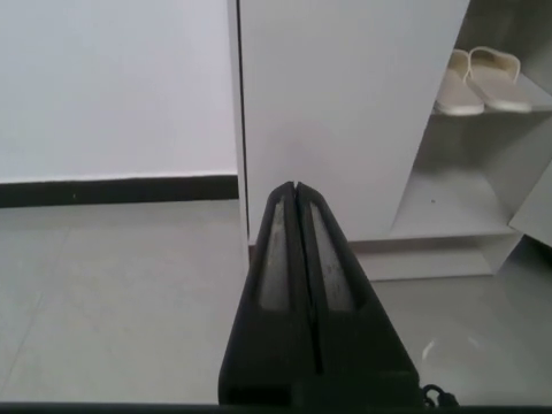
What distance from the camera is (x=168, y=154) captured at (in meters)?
0.751

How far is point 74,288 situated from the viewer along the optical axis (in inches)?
26.36

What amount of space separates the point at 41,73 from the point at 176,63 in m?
0.228

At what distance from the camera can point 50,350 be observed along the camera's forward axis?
594 millimetres

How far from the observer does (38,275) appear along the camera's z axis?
684 millimetres

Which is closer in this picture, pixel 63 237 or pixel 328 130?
pixel 328 130

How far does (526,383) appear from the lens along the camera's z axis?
591 millimetres

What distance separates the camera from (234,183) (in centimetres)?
80.3

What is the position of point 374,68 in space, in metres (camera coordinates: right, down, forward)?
(0.107, -0.152, 0.415)

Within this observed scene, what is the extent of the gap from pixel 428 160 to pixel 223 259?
43.8 centimetres

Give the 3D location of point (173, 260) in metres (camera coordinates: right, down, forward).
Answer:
(-0.201, 0.104, 0.720)

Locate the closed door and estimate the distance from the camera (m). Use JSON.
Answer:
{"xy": [345, 104], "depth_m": 0.441}

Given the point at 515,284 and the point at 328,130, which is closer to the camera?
the point at 328,130

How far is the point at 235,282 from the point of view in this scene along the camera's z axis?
694 mm

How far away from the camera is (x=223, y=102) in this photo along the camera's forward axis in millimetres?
686

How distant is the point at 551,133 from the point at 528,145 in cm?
4.8

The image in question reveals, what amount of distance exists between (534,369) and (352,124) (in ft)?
1.668

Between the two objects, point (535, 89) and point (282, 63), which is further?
point (535, 89)
